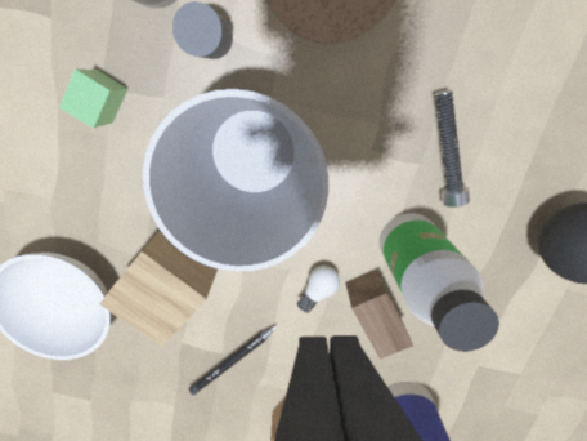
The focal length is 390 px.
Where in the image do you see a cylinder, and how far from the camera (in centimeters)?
[201, 31], 21.6 centimeters

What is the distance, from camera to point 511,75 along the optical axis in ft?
0.875

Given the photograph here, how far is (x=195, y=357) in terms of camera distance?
348 mm

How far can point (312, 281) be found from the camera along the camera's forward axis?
0.300 m

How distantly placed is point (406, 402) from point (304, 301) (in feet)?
0.425

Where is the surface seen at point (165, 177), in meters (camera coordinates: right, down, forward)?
(-0.069, -0.023, 0.208)

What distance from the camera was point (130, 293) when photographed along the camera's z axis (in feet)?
0.862

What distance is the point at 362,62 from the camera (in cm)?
26.3

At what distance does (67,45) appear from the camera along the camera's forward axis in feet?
0.848

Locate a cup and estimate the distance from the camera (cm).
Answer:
(236, 179), 28.7 cm

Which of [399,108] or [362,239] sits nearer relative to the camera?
[399,108]

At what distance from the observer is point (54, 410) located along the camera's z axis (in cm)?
37.0

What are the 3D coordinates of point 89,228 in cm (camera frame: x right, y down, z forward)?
(-16.2, 0.7, 30.4)

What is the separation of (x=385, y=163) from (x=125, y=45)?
7.71 inches

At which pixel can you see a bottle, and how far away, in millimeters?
(438, 283), 217 millimeters

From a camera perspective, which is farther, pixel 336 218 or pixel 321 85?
pixel 336 218

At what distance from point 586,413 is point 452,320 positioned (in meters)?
0.286

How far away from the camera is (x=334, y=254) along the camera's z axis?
31.2cm

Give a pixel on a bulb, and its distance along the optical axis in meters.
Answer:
[318, 288], 0.296 meters

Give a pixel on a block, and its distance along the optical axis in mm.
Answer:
(377,313), 286 mm

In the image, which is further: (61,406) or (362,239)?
(61,406)

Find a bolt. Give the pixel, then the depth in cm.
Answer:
[449,152], 27.0 cm

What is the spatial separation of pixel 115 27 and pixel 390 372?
0.347 meters
